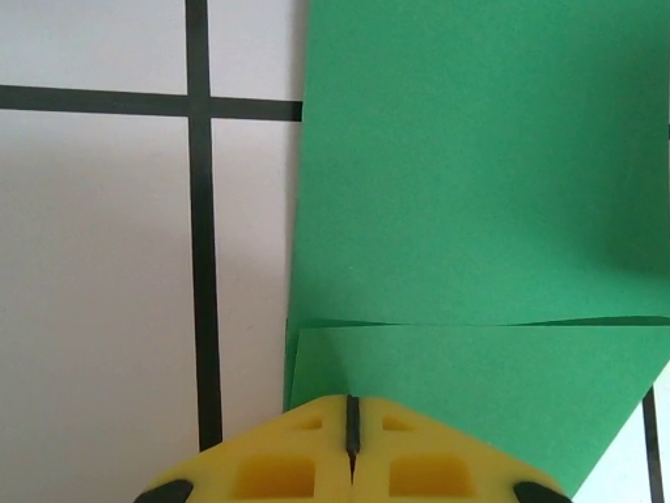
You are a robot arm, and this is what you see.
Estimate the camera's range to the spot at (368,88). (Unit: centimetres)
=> 10.3 cm.
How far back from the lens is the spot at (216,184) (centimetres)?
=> 9.3 cm.
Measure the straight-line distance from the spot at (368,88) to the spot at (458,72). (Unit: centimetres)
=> 2.2 cm.
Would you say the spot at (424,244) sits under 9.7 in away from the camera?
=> Yes.
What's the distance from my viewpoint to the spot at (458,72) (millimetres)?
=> 110 mm.
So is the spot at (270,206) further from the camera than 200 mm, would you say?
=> No.
